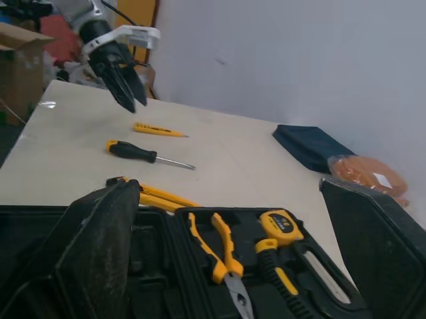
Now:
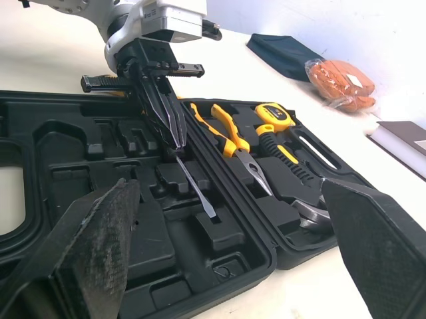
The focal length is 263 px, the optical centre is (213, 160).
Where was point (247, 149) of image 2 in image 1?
[239, 274]
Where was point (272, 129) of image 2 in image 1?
[274, 245]
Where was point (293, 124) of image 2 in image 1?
[300, 238]
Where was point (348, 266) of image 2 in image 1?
on the gripper
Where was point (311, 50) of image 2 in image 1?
[337, 142]
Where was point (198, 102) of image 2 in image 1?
[198, 211]
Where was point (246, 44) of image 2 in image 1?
[272, 134]
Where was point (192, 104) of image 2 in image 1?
[190, 214]
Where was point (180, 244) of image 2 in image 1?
out of view
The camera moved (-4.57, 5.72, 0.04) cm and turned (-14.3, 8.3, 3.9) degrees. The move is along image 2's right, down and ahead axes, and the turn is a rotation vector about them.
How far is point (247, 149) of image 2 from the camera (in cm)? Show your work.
Match in image 1: (239, 274)
Lens distortion: small
Corrected for the turn = (239, 274) rotated by (14.3, -8.3, -3.9) degrees = (205, 201)
Shift in y = 201 − 149 = 52 px
Pixels from centre = 201 − 160 = 41 px
Depth = (focal length × move down − pixels from centre × move ahead) ÷ shift = (263 × 5.72 − 41 × 0.04) ÷ 52 = (1504.36 − 1.64) ÷ 52 = 1502.72 ÷ 52 = 28.9 cm
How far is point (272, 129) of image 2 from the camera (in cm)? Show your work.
Match in image 1: (274, 245)
Lens distortion: small
Corrected for the turn = (274, 245) rotated by (14.3, -8.3, -3.9) degrees = (236, 173)
Shift in y = 173 − 129 = 44 px
Pixels from centre = 173 − 160 = 13 px
Depth = (focal length × move down − pixels from centre × move ahead) ÷ shift = (263 × 5.72 − 13 × 0.04) ÷ 44 = (1504.36 − 0.52) ÷ 44 = 1503.84 ÷ 44 = 34.2 cm
